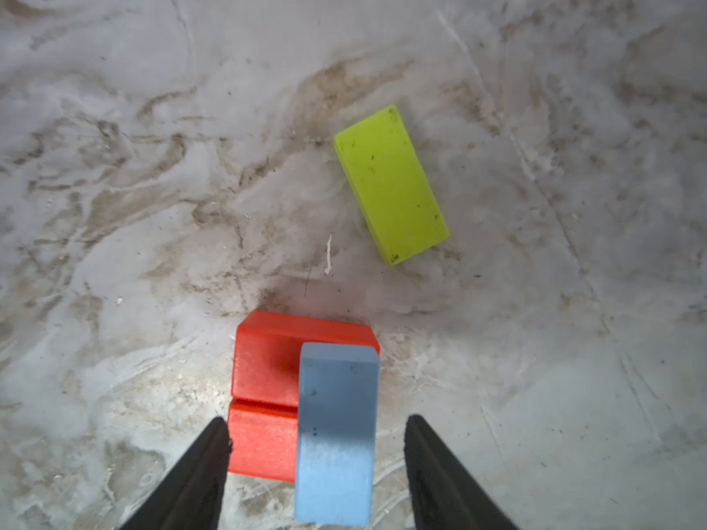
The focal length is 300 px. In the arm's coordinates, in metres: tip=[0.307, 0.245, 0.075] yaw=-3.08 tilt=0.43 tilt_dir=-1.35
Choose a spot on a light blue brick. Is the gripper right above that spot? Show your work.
Light blue brick: pixel (336, 427)
Going straight down, the gripper lands at: (317, 409)
Error right in the picture: about 0.007 m
Error up in the picture: about -0.006 m
Picture right, in the arm's axes = (cos(yaw), sin(yaw)) = (cos(-3.08), sin(-3.08)) = (-0.998, -0.062)
Picture up, in the arm's axes = (-sin(yaw), cos(yaw)) = (0.062, -0.998)
Move = error right * picture right + error up * picture up = 0.007 * (-0.998, -0.062) + (-0.006) * (0.062, -0.998) = (-0.007, 0.006) m
Goal = tip + move = (0.307, 0.245) + (-0.007, 0.006) = (0.300, 0.251) m
Length of the move = sqrt((-0.007)^2 + 0.006^2) = 0.009 m
Lined up (within 0.02 m)? 0.009 < 0.02, so yes
